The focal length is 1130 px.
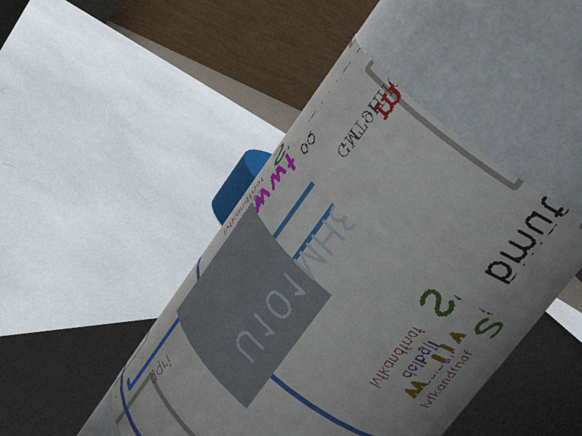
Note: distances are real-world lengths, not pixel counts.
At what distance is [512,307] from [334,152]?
0.113 feet

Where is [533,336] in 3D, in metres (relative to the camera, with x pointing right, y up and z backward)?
(0.093, -0.046, -0.434)

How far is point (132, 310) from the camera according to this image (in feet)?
0.89

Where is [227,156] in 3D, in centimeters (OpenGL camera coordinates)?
(-2.3, 2.3, -41.7)

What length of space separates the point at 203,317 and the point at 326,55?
3486mm

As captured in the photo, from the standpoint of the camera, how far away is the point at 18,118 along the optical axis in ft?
1.08

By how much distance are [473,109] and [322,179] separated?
0.03 m

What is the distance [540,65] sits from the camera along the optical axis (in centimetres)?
14.9

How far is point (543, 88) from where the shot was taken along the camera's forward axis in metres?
0.15

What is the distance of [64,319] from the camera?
0.815 feet

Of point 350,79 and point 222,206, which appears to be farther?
point 222,206

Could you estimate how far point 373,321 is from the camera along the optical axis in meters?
0.16

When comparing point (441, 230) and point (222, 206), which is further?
point (222, 206)

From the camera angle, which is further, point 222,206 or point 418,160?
point 222,206

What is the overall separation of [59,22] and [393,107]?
29.8cm

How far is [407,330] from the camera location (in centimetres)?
16.2

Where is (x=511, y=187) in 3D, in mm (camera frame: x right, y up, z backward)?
(30, 4, -154)

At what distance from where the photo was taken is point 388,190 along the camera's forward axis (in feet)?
0.52

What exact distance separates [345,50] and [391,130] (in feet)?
0.07

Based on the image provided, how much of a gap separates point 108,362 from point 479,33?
0.373ft

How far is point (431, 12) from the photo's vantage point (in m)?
0.16
